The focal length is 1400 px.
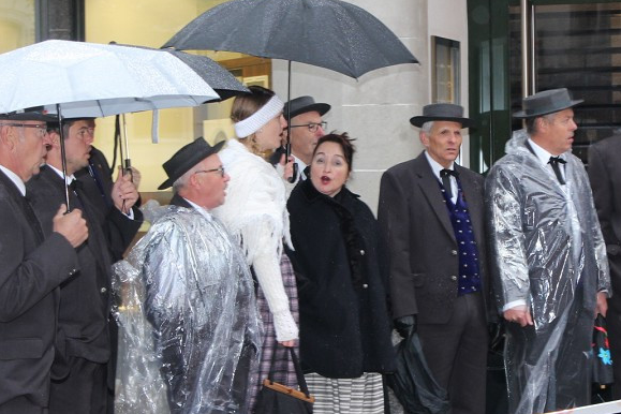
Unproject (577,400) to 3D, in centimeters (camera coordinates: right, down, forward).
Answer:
(138, 100, 725)

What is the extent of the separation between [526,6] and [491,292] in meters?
3.09

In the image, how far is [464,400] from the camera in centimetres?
742

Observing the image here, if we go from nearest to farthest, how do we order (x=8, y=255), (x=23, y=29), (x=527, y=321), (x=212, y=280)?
1. (x=8, y=255)
2. (x=212, y=280)
3. (x=527, y=321)
4. (x=23, y=29)

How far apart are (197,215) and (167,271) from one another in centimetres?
31

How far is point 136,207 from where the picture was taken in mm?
7755

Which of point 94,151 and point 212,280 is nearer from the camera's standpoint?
point 212,280

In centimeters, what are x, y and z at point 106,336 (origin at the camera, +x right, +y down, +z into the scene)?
(-84, 53, 584)

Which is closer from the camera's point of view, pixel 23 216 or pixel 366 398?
pixel 23 216

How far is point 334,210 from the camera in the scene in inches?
277

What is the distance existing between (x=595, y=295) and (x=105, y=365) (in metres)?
2.69

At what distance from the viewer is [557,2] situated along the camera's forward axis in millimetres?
9707

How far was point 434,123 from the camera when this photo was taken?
737cm

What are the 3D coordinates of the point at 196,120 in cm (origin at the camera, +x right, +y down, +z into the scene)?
(-91, -69, 1126)

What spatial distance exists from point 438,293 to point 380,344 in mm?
436

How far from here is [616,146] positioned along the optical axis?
760cm

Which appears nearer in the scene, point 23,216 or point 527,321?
point 23,216

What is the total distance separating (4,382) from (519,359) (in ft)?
10.4

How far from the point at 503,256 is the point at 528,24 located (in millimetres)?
3078

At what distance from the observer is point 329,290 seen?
6943 mm

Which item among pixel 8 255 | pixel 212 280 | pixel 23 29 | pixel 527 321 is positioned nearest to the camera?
pixel 8 255

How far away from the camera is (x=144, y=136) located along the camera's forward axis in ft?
40.5

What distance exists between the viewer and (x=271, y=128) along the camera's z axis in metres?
6.80
